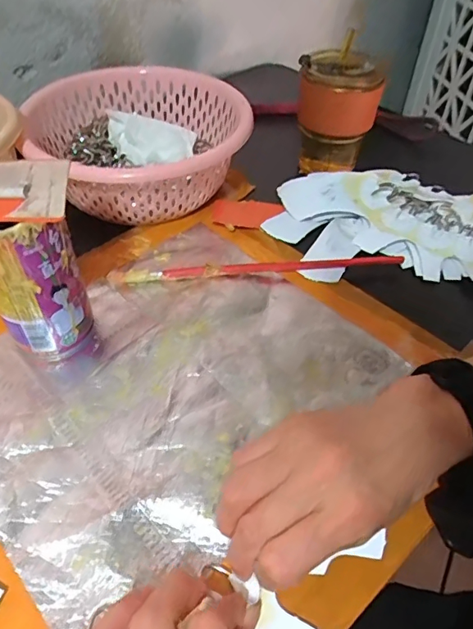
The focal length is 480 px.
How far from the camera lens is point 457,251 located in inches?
17.60

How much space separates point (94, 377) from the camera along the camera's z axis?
357 mm

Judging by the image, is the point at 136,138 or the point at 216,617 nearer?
the point at 216,617

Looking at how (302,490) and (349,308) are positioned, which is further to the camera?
(349,308)

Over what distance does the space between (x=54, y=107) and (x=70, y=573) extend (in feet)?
1.484

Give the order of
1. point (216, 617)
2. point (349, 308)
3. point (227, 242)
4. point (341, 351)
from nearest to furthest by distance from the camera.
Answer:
point (216, 617) → point (341, 351) → point (349, 308) → point (227, 242)

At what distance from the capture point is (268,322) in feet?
1.325

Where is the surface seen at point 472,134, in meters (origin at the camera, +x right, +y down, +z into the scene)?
(0.376, -0.287, 0.770)

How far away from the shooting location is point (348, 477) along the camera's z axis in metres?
0.231

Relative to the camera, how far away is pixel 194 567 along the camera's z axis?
10.80 inches

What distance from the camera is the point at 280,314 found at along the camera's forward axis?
40.9cm

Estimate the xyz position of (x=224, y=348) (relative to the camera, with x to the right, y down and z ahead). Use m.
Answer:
(-0.010, 0.027, 0.377)

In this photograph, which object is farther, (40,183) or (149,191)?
(149,191)

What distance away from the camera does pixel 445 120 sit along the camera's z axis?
80.4cm

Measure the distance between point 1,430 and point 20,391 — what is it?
0.106 feet

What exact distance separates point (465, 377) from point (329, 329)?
0.413ft

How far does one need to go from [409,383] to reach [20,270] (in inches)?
10.09

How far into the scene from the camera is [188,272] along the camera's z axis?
43.1 cm

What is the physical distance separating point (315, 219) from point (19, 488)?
352 millimetres

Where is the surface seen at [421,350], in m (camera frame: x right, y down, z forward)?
(0.153, 0.030, 0.396)

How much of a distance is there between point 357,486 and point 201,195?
1.094 ft

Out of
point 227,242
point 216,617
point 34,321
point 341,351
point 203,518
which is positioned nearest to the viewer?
point 216,617

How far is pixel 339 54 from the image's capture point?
483mm
